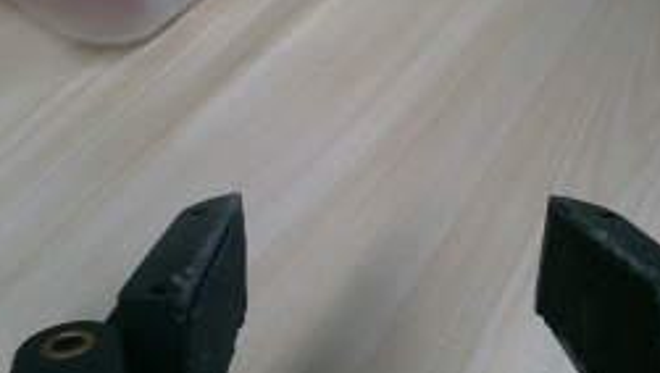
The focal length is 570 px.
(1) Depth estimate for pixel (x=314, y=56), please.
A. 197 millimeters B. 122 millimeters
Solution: A
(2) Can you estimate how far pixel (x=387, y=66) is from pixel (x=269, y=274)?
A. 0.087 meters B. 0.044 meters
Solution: A
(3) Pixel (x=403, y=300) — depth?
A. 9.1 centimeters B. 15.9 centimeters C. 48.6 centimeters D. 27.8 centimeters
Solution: B
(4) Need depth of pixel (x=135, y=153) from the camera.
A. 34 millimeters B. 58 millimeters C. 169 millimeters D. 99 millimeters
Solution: C
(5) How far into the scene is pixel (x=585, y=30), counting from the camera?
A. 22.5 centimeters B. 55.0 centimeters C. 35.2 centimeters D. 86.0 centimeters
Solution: A
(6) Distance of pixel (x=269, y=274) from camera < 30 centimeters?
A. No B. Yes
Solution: B
